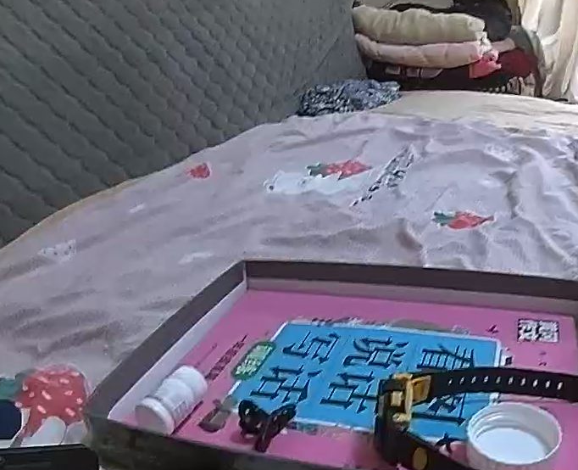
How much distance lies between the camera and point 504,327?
361mm

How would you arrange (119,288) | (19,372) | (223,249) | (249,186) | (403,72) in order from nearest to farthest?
(19,372), (119,288), (223,249), (249,186), (403,72)

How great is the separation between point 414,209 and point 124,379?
0.42 meters

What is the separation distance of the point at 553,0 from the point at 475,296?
8.283ft

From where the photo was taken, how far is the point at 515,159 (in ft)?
2.61

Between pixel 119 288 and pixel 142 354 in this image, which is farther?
pixel 119 288

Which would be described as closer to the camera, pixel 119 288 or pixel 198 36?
pixel 119 288

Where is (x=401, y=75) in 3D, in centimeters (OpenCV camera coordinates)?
(40.8, -64.5, 196.6)

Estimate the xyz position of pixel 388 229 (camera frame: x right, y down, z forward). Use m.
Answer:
(0.110, -0.007, 0.574)

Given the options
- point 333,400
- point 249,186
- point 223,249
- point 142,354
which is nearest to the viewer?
point 333,400

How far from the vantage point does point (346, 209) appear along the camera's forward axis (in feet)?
2.14

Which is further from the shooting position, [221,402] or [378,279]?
[378,279]

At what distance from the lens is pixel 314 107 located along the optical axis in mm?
1535

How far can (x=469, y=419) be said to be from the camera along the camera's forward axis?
27.2 cm

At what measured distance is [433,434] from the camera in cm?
26.5

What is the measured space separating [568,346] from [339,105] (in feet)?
4.25

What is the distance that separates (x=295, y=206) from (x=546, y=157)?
0.44 m

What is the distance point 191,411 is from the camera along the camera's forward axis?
31.3 centimetres

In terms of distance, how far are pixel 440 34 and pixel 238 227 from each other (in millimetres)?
1575

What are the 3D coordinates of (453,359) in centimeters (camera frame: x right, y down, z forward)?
(11.1, 8.3, 33.0)

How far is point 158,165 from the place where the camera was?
1068mm

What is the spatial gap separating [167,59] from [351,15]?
1068 millimetres

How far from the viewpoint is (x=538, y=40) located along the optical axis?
2290mm
